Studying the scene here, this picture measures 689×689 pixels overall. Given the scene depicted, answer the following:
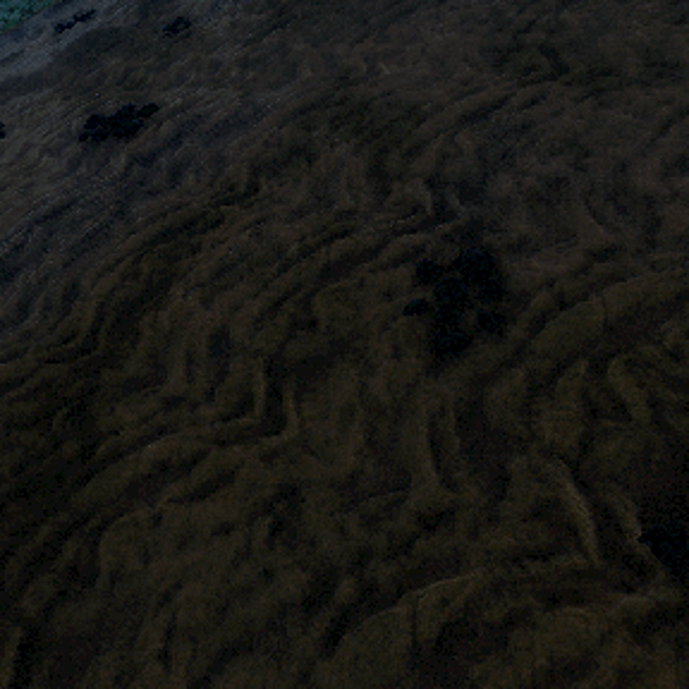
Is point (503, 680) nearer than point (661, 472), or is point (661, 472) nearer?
point (503, 680)

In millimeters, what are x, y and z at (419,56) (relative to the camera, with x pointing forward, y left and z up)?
(5242, -521, 2043)

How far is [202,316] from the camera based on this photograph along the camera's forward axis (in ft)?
12.7

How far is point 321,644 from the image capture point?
2451 millimetres

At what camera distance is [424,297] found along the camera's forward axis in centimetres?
342

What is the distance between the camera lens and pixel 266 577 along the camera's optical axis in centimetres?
268

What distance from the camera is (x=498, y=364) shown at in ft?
9.97

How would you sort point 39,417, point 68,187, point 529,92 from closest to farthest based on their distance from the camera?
1. point 39,417
2. point 529,92
3. point 68,187

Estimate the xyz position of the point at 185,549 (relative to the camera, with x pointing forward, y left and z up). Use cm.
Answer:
(286, 59, -73)

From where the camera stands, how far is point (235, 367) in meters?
3.50

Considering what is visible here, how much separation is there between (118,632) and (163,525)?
1.32ft

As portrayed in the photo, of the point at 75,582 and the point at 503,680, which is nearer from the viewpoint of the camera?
the point at 503,680

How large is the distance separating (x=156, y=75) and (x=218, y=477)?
17.2ft

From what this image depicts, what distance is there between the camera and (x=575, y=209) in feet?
11.6

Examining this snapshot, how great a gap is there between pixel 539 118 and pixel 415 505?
2462 millimetres

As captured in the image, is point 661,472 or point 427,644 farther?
point 661,472

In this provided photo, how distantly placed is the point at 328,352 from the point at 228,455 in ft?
2.12

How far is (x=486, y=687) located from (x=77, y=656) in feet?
4.52

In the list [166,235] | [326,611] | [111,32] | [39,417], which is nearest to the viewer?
[326,611]

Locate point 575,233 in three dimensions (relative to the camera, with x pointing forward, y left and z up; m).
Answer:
(3.44, -1.00, 0.51)

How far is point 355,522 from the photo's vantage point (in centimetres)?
271

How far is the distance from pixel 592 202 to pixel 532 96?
114cm

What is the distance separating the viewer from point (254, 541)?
108 inches
